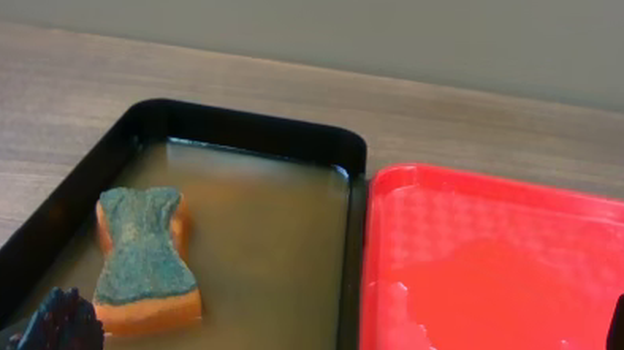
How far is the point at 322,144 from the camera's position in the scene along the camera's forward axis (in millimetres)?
421

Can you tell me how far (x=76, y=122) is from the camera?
1.492 ft

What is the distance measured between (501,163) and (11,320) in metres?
0.40

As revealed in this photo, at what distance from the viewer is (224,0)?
1.919 ft

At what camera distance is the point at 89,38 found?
599 mm

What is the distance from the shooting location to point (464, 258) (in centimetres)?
36.2

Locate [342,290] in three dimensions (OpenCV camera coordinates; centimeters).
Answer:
(2.0, 7.2, 32.5)

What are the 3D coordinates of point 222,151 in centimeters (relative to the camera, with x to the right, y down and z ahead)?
(-7.3, -2.0, 43.4)

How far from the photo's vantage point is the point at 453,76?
0.62m

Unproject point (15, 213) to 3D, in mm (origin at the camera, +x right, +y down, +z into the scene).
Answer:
(-194, 24, 356)

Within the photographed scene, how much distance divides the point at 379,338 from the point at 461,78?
0.41m

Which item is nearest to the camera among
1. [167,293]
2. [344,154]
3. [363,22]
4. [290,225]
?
[167,293]

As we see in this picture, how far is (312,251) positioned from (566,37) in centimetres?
44.0

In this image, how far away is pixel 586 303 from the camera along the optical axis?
0.34 meters

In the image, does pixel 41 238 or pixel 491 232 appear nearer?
pixel 41 238

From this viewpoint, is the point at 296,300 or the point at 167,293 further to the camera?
the point at 296,300

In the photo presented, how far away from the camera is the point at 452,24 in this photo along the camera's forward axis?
58.4 centimetres

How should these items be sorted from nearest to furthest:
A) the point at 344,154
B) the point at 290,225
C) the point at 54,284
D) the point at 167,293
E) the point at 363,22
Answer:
the point at 167,293 < the point at 54,284 < the point at 290,225 < the point at 344,154 < the point at 363,22

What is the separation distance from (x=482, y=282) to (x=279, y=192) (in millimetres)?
161

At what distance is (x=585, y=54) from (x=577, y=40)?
0.074 feet

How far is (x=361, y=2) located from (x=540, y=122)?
248 millimetres

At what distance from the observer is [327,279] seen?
33.2 centimetres

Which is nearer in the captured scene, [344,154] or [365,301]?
[365,301]
